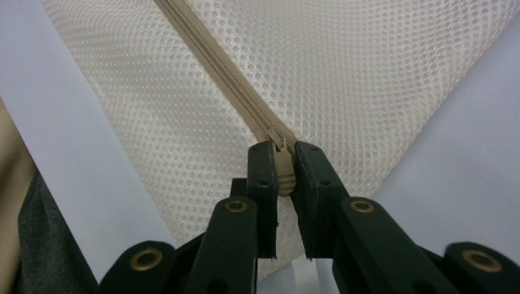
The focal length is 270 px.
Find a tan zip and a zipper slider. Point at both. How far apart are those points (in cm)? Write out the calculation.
Tan zip: at (270, 130), depth ~ 10.2 cm
Zipper slider: at (283, 165), depth ~ 9.3 cm
Gap in the image plane ~ 1.4 cm
Depth gap = 10.2 - 9.3 = 0.9 cm
Straight-line distance = sqrt(gap in the image plane**2 + depth gap**2) = sqrt(1.4**2 + 0.9**2) = 1.7 cm
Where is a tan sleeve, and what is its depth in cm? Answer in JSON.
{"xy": [16, 165], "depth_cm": 21.0}
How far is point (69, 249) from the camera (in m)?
0.19
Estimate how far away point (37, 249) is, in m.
0.20
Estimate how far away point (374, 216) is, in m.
0.07
